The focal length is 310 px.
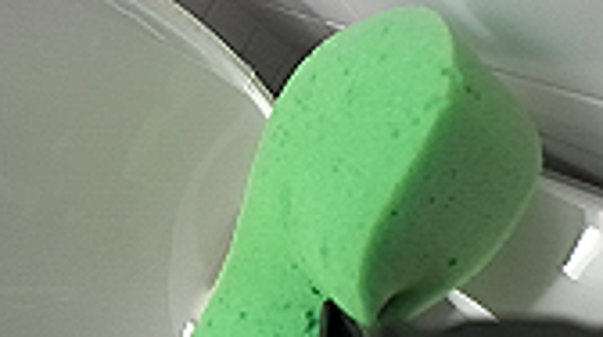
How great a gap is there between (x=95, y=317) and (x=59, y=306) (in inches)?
1.26

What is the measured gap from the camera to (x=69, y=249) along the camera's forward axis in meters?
0.278

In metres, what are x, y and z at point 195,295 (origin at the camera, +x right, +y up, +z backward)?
(-0.104, -0.133, -0.335)

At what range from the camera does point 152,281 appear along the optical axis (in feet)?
1.029

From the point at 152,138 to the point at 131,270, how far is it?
13.2cm

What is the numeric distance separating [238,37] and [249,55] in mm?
35

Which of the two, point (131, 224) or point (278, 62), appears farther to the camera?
point (278, 62)

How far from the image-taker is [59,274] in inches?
10.95

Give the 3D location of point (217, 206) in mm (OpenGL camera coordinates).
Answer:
(-76, -35, -315)

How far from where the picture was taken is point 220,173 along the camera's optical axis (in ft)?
1.003

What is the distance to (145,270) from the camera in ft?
1.011

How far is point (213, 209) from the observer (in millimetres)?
315

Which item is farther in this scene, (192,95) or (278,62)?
(278,62)

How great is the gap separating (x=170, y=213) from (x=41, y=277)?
11.8 cm

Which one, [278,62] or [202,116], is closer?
[202,116]

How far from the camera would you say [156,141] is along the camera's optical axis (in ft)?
0.916

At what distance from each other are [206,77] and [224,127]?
0.047 metres

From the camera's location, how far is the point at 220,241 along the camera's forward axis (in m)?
0.325

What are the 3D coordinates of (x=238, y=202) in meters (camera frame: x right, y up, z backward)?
(-0.055, -0.032, -0.320)

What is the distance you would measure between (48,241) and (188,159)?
136 mm

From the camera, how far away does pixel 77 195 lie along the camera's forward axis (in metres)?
0.271
